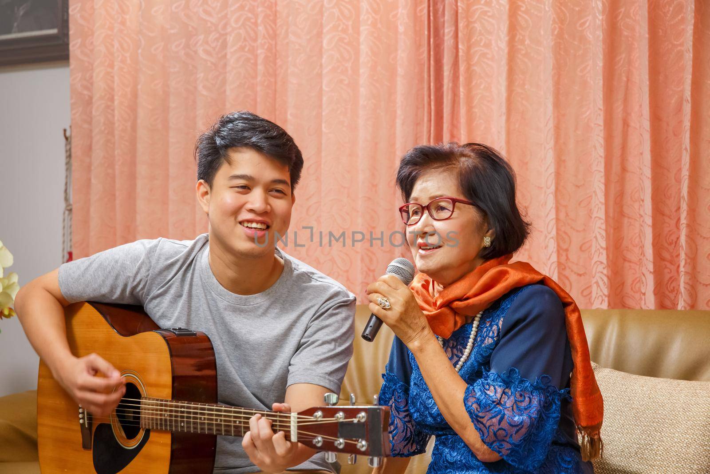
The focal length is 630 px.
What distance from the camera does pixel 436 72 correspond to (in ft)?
8.73

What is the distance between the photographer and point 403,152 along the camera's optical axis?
8.59 feet

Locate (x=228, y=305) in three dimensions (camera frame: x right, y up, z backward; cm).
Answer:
(-34, -18, -169)

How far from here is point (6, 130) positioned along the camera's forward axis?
3350 mm

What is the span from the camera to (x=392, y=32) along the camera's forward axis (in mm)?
2684

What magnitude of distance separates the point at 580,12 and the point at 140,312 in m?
1.95

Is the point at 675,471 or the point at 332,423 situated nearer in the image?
the point at 332,423

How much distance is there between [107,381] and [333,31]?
1.77 m

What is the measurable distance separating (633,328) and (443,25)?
4.65 feet

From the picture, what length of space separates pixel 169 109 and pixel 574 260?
1941mm

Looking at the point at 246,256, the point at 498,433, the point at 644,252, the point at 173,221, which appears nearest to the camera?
the point at 498,433

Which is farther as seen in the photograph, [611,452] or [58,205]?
[58,205]

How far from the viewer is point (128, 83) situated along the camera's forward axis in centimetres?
308

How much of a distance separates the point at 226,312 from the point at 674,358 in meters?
1.42

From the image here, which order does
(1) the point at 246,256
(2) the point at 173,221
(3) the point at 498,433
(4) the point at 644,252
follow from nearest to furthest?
(3) the point at 498,433 < (1) the point at 246,256 < (4) the point at 644,252 < (2) the point at 173,221

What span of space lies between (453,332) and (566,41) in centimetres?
152

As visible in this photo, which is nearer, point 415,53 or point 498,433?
point 498,433

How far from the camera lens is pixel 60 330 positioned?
5.72 ft

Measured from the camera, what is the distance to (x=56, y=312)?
5.83 feet

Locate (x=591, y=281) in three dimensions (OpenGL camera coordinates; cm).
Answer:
(91, -17, -243)

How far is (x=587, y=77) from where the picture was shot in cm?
245

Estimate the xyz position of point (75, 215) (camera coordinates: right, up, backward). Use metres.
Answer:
(-1.38, 0.11, -3.12)

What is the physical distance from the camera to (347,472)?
210 centimetres
